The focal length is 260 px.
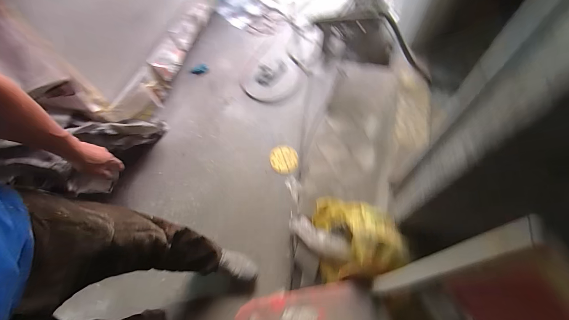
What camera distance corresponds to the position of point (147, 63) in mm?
1332

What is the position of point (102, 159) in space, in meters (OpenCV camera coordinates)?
(-0.415, 0.000, 0.589)

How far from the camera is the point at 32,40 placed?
2.675 ft

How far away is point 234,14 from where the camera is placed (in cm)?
179.0

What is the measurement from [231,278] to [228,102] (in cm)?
93.0

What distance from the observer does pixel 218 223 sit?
1.177 metres

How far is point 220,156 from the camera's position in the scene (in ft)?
4.464

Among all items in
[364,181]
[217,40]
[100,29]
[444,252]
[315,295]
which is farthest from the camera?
[217,40]

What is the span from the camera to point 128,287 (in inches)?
41.32

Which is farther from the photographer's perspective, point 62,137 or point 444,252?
point 62,137

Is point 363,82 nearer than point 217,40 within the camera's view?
Yes

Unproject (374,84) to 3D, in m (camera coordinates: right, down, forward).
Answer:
(0.429, -0.359, 1.231)

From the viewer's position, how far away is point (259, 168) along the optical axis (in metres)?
1.313

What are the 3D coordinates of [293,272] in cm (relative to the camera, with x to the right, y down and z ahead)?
(3.8, 45.3, 103.8)

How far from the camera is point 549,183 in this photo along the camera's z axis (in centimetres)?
57.6

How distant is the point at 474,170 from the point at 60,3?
1532mm

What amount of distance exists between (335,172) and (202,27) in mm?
1263

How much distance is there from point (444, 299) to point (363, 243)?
0.234m

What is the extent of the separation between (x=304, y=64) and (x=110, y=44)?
1004 millimetres

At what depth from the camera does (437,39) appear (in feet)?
3.772

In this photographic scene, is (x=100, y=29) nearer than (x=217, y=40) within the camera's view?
Yes

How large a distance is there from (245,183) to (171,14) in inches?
39.89

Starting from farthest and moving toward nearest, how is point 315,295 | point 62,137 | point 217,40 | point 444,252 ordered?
point 217,40 > point 315,295 > point 62,137 > point 444,252
